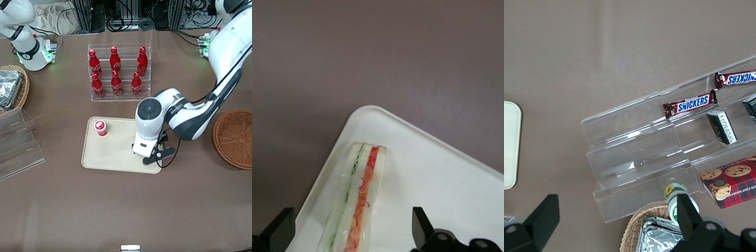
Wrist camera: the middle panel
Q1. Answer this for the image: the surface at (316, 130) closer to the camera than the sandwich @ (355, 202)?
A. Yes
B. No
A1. B. No

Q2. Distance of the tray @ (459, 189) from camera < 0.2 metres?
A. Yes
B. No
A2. B. No

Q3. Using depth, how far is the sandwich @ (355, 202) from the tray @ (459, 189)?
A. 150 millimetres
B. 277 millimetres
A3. A. 150 millimetres

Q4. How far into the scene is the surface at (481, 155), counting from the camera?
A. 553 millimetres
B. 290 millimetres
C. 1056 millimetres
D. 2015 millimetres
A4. B. 290 millimetres

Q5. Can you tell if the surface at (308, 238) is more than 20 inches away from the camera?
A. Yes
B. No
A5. B. No

